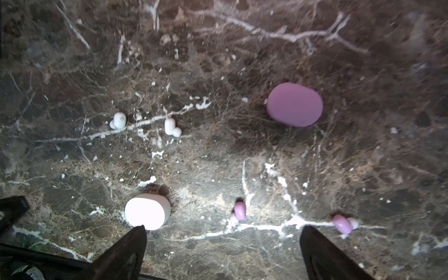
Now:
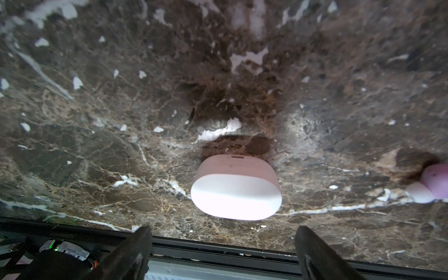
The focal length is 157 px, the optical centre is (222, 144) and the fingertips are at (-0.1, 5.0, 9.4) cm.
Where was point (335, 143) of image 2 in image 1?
[195, 190]
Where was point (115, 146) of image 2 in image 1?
[99, 188]
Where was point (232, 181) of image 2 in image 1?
[143, 202]
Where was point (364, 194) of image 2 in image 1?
[219, 222]
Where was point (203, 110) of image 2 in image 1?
[141, 171]
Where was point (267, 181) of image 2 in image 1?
[159, 204]
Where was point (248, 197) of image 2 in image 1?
[150, 216]
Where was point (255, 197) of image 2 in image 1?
[154, 215]
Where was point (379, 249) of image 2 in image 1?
[248, 278]
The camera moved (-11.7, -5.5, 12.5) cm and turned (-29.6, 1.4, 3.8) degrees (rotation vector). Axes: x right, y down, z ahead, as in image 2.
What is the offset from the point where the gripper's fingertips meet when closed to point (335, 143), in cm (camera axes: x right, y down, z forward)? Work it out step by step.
Same point in image 1: (195, 190)
Lens distortion: small
Without the rotation = (195, 190) rotated by (29.6, -1.4, -3.8) degrees = (192, 109)
Disparity in x = 192 - 335 = -143 px
Pixels from centre = 192 - 222 = -30 px
Depth = (focal length × move right - pixels from centre × move ahead) / disparity = (157 × (-11.7) - (-30) × 12.5) / (-143) = (-1836.9 - (-375)) / (-143) = -1461.9 / (-143) = 10.2 cm
Right of the camera = (x - centre x) × depth / focal length = (335 - 222) × 10.2 / 157 = 7.3 cm
Down from the camera = (y - centre y) × depth / focal length = (143 - 144) × 10.2 / 157 = -0.1 cm
Offset = (right, down, depth) - fingertips = (7.3, -0.1, 10.2) - (-0.1, 5.0, 9.4) = (7.4, -5.1, 0.8) cm
Is that point where the fingertips would close? no
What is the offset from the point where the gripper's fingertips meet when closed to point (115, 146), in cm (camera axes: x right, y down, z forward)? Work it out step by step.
Same point in image 1: (99, 188)
Lens distortion: small, but non-square pixels can throw off triangulation
Depth ≈ 12.3 cm
Right of the camera = (x - centre x) × depth / focal length = (115 - 222) × 12.3 / 157 = -8.4 cm
Down from the camera = (y - centre y) × depth / focal length = (146 - 144) × 12.3 / 157 = 0.2 cm
Offset = (right, down, depth) - fingertips = (-8.4, 0.2, 12.3) - (-0.1, 5.0, 9.4) = (-8.3, -4.8, 2.9) cm
Is that point where the fingertips would close? no
